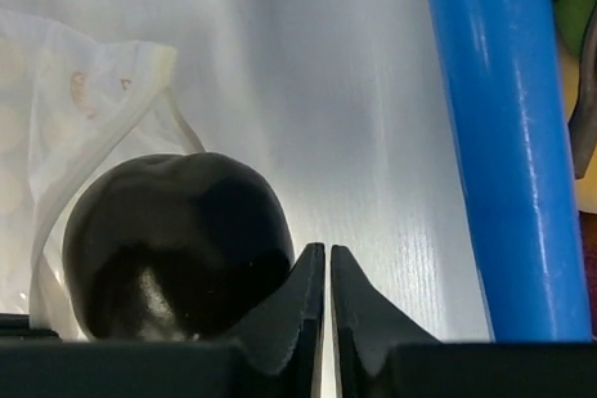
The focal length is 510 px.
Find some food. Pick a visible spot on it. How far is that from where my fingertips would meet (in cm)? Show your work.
Where the fingertips would meet: pixel (326, 258), depth: about 14.9 cm
Food: pixel (179, 244), depth: about 12.4 cm
Forward = object depth - fingertip depth = 12.4 - 14.9 = -2.5 cm
Right of the fingertips: about -3.6 cm
Down from the fingertips: about -0.7 cm
Distance = sqrt(forward^2 + right^2 + down^2) = sqrt((-2.5)^2 + (-3.6)^2 + (-0.7)^2) = 4.4 cm
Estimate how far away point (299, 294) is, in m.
0.105
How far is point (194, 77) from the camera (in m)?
0.208
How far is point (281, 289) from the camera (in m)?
0.107
